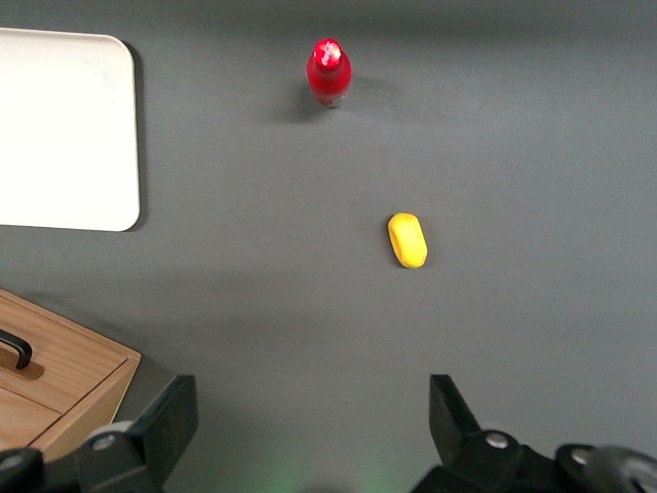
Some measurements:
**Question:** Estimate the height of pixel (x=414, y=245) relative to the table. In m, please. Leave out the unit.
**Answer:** 0.044

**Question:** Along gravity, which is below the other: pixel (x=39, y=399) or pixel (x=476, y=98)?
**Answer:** pixel (x=476, y=98)

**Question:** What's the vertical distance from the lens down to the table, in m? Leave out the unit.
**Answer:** 0.581

